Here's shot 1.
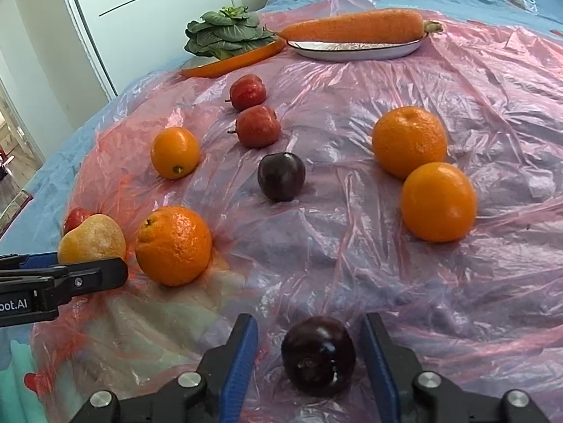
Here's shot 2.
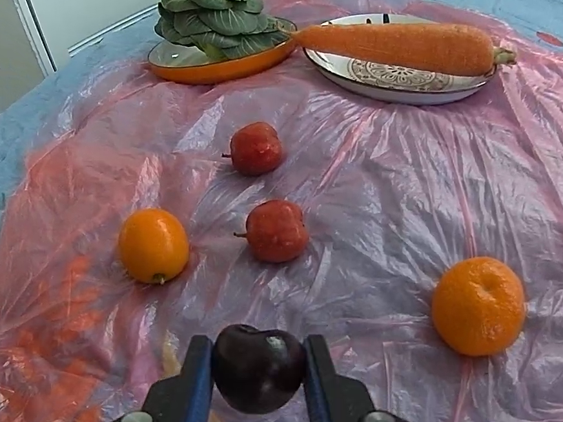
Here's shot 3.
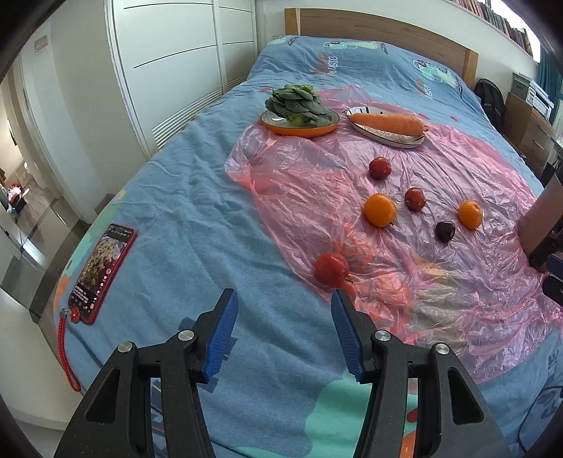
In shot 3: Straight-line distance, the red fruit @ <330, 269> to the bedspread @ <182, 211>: 21 cm.
